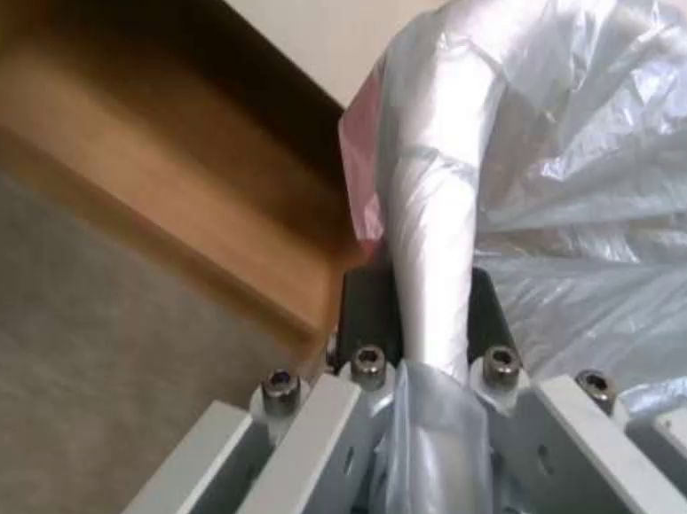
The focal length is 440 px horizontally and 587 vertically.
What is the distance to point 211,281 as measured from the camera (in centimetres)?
51.1

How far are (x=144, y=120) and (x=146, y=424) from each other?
257mm

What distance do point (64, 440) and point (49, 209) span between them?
0.613 ft

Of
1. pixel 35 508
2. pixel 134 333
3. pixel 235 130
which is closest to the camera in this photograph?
pixel 35 508

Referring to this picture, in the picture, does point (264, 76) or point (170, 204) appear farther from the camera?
point (264, 76)

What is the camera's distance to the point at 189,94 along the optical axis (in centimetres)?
57.3

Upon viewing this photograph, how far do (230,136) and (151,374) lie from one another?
0.808 feet

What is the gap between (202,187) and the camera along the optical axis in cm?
52.3

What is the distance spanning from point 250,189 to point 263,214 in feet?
0.101

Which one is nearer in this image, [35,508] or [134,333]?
[35,508]

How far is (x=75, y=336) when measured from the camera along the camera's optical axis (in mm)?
445

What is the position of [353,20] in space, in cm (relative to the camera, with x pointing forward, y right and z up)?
(28.6, 0.7, 11.7)

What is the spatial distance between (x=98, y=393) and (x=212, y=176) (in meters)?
0.216

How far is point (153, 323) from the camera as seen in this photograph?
1.614 ft

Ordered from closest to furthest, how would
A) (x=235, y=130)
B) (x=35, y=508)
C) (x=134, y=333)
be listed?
1. (x=35, y=508)
2. (x=134, y=333)
3. (x=235, y=130)

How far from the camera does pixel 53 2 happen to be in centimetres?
49.8

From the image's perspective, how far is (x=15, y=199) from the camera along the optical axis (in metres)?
0.462

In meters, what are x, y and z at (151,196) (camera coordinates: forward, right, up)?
(0.482, -0.207, 0.049)

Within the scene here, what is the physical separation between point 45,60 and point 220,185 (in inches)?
7.85

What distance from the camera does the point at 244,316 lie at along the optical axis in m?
0.539

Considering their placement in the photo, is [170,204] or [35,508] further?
[170,204]

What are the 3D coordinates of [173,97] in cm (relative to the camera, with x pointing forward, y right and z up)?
(55.7, -21.2, 15.1)

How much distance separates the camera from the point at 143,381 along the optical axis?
46.2 cm
